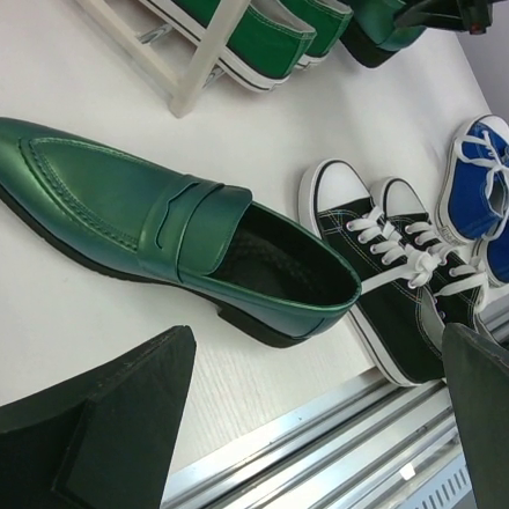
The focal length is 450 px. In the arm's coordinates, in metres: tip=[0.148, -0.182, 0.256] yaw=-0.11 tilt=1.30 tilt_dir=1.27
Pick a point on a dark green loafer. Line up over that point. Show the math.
Dark green loafer: pixel (137, 220)
Spot straight below the gripper: (145, 403)
Error right in the image ~ -0.035 m
Error up in the image ~ 0.116 m
Image right, in the arm's axes = (cos(yaw), sin(yaw)) = (cos(-0.11), sin(-0.11)) = (0.994, -0.110)
Image up, in the arm's axes = (-sin(yaw), cos(yaw)) = (0.110, 0.994)
Move = error right * image right + error up * image up = -0.035 * (0.994, -0.110) + 0.116 * (0.110, 0.994) = (-0.022, 0.119) m
Target = tip + move = (0.148, -0.182) + (-0.022, 0.119) = (0.126, -0.063) m
Length of the move = sqrt((-0.022)**2 + 0.119**2) = 0.121 m
Lined up before the move (within 0.02 m)? 0.121 >= 0.02, so no
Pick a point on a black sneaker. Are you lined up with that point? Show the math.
Black sneaker: pixel (396, 318)
Spot straight below the gripper: (145, 403)
Error right in the image ~ 0.216 m
Error up in the image ~ 0.088 m
Image right, in the arm's axes = (cos(yaw), sin(yaw)) = (cos(-0.11), sin(-0.11)) = (0.994, -0.110)
Image up, in the arm's axes = (-sin(yaw), cos(yaw)) = (0.110, 0.994)
Move = error right * image right + error up * image up = 0.216 * (0.994, -0.110) + 0.088 * (0.110, 0.994) = (0.224, 0.064) m
Target = tip + move = (0.148, -0.182) + (0.224, 0.064) = (0.372, -0.118) m
Length of the move = sqrt(0.224**2 + 0.064**2) = 0.233 m
Lined up (within 0.02 m)? 0.233 >= 0.02, so no
